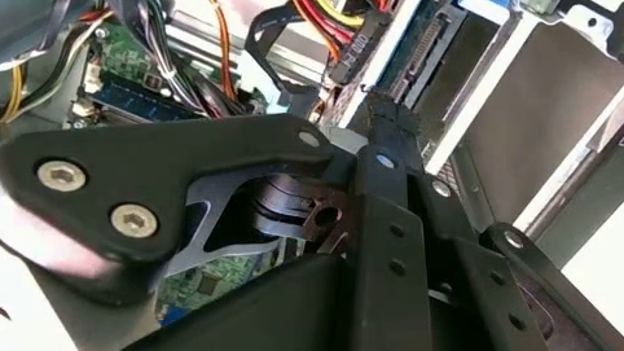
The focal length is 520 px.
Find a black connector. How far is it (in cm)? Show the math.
Pixel: (360, 48)
Endpoints: (336, 84), (383, 12)
Apparent size = sqrt((383 - 336)**2 + (84 - 12)**2) = 86 px
Physical size ~ 2.5 cm
Distance = focal length * physical size / apparent size = 520 * 2.5 / 86 = 15.1 cm
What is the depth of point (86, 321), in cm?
6.6
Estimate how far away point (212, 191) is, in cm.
9.4
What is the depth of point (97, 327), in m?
0.066
